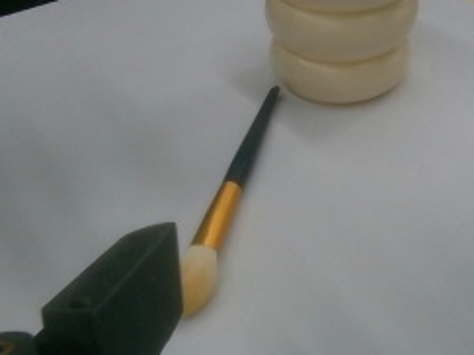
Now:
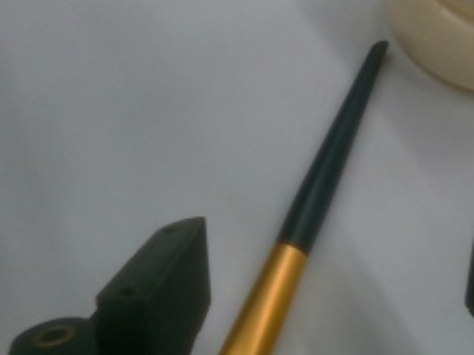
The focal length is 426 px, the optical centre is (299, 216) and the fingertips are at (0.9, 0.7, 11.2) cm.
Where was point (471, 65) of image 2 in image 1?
[325, 86]
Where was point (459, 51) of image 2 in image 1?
[316, 79]
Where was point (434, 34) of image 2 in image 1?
[300, 73]
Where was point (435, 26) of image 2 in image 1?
[299, 68]
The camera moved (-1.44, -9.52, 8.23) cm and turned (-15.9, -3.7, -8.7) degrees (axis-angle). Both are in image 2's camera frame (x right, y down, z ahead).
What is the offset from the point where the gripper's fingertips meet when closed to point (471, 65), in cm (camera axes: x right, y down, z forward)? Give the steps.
Match in image 1: (325, 86)
Lens distortion: small
With the camera's turn undone = (325, 86) rotated by (15.9, 3.7, 8.7) degrees = (390, -52)
Shift in y = -52 - 65 = -117 px
Pixels from centre = -52 - 216 = -268 px
Depth = (focal length * move down - pixels from centre * move ahead) / shift = (426 * (-9.52) - (-268) * 8.23) / (-117) = (-4055.52 - (-2205.64)) / (-117) = -1849.88 / (-117) = 15.8 cm
Right of the camera = (x - centre x) * depth / focal length = (471 - 299) * 15.8 / 426 = 6.4 cm
Down from the camera = (y - centre y) * depth / focal length = (65 - 216) * 15.8 / 426 = -5.6 cm
Offset = (right, down, depth) - fingertips = (6.4, -5.6, 15.8) - (0.9, 0.7, 11.2) = (5.5, -6.3, 4.6) cm
If I closed now, would that point be between the fingertips? no
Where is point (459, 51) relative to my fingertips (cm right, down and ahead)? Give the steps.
Match in image 1: (316, 79)
Lens distortion: small
With the camera's turn undone = (316, 79) rotated by (15.9, 3.7, 8.7) degrees = (382, -62)
Shift in y = -62 - 51 = -113 px
Pixels from centre = -62 - 216 = -278 px
Depth = (focal length * move down - pixels from centre * move ahead) / shift = (426 * (-9.52) - (-278) * 8.23) / (-113) = (-4055.52 - (-2287.94)) / (-113) = -1767.58 / (-113) = 15.6 cm
Right of the camera = (x - centre x) * depth / focal length = (459 - 299) * 15.6 / 426 = 5.9 cm
Down from the camera = (y - centre y) * depth / focal length = (51 - 216) * 15.6 / 426 = -6.0 cm
Offset = (right, down, depth) - fingertips = (5.9, -6.0, 15.6) - (0.9, 0.7, 11.2) = (5.0, -6.7, 4.4) cm
If I closed now, would that point be between the fingertips? no
